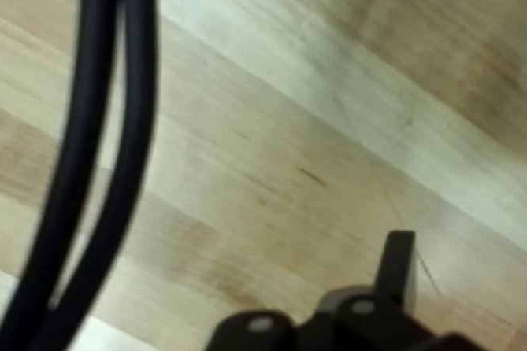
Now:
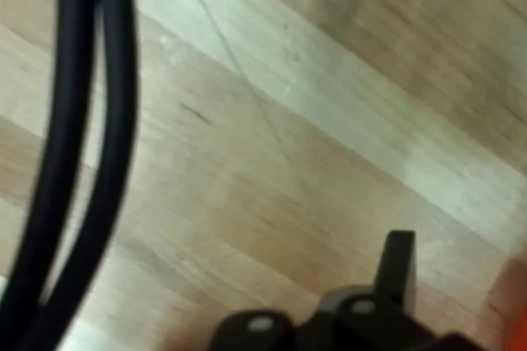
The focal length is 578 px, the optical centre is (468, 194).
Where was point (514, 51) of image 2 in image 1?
out of view
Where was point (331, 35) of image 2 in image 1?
[443, 100]
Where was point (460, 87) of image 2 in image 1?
out of view
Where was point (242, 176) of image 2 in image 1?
[352, 234]
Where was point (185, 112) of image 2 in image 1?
[302, 175]
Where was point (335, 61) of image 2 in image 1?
[446, 125]
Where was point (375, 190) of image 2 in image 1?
[478, 245]
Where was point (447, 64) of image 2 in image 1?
out of view
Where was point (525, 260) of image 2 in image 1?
out of view
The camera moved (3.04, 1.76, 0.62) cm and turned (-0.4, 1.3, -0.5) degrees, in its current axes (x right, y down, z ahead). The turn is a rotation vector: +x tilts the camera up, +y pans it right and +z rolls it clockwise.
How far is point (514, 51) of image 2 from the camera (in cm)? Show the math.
Match in image 1: out of view, so can't triangulate
Depth by eye: about 18.4 cm
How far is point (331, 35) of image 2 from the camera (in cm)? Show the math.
Match in image 1: (443, 100)
Lens distortion: small
With the camera's turn undone = (443, 100) rotated by (0.4, -1.3, 0.5) degrees = (431, 95)
Disparity in x = 431 - 331 = 100 px
Pixels from centre = 431 - 468 = -37 px
Depth = (focal length * move right - pixels from centre * move ahead) / disparity = (578 * 3.04 - (-37) * 0.62) / 100 = (1757.12 - (-22.94)) / 100 = 1780.06 / 100 = 17.8 cm
